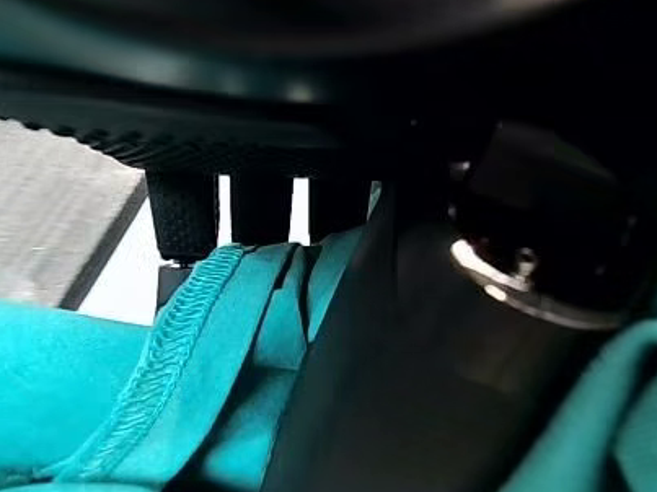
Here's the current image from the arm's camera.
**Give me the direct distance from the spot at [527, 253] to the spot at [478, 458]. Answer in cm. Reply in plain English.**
A string stretched from the spot at [527, 253] to the spot at [478, 458] would measure 3.0 centimeters.

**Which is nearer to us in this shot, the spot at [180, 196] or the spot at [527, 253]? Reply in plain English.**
Measured from the camera, the closer of the spot at [180, 196] and the spot at [527, 253] is the spot at [527, 253].

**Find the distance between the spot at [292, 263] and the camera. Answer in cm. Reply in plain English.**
Seen from the camera, the spot at [292, 263] lies at a depth of 8.9 centimeters.

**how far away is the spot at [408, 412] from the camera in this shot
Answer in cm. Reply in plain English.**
From the lens, the spot at [408, 412] is about 6.9 centimeters away.

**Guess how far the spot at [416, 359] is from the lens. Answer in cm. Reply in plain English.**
The distance from the camera to the spot at [416, 359] is 6.6 centimeters.

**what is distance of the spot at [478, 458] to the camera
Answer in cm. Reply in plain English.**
Judging by eye, the spot at [478, 458] is 6.9 centimeters from the camera.

